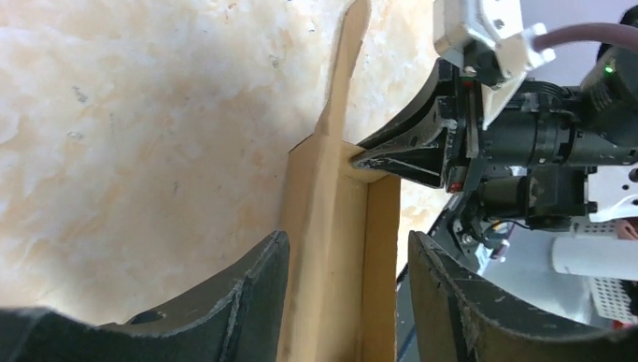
I'd like to know the distance between the surface at (181, 195) and the surface at (40, 263).

9.1 centimetres.

How far back is the surface at (181, 195) relative to the surface at (69, 61), as seen by the camera?

4.1 centimetres.

How far away does the surface at (40, 263) sit from the point where this was shot?

24.1 centimetres.

Calculate the distance from the surface at (69, 61) to the surface at (475, 19).

23.7 centimetres.

So how far away from us is the surface at (215, 86) in this picture?

31.7 centimetres.

